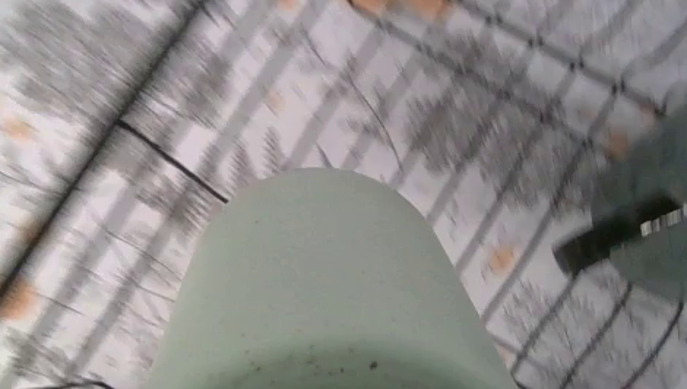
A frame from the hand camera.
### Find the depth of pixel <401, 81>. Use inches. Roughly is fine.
15 inches

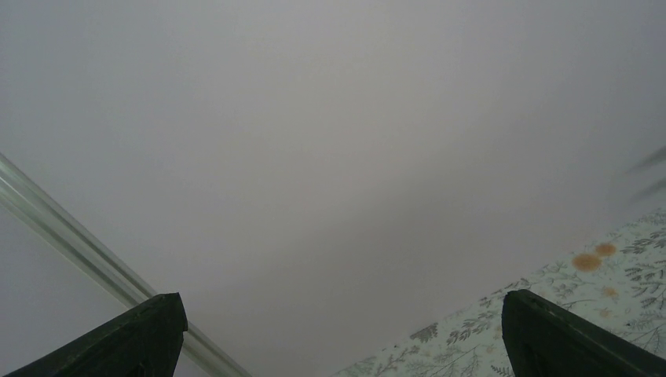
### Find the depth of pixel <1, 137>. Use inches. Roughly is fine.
17 inches

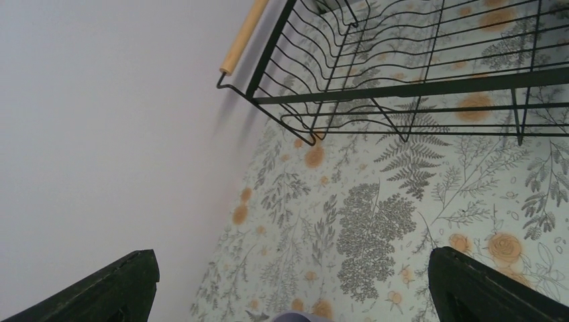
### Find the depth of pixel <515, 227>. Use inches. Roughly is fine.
11 inches

